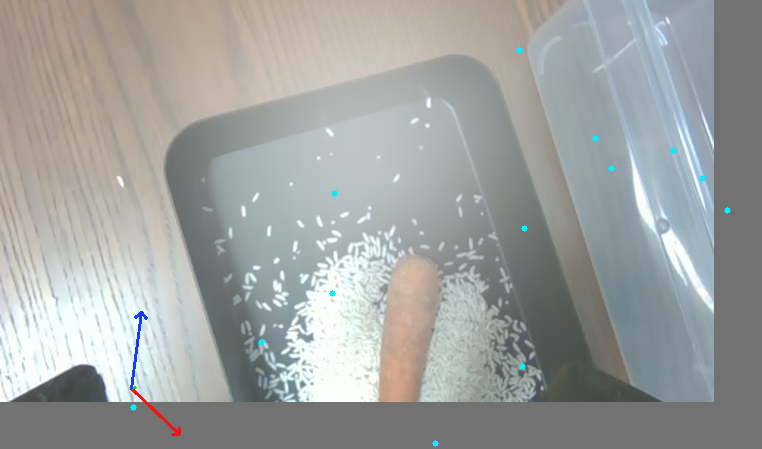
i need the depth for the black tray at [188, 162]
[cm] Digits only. 25.5
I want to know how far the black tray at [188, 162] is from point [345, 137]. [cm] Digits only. 9.3
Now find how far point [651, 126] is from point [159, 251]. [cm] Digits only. 26.0
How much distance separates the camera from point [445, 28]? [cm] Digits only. 31.6
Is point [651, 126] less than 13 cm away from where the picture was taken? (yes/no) No
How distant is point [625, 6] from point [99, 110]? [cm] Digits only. 27.6
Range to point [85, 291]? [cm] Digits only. 25.2
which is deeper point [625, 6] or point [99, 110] point [99, 110]
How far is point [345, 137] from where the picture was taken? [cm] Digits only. 29.0
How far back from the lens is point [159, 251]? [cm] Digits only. 26.2
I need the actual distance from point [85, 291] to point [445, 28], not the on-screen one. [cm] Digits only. 27.0
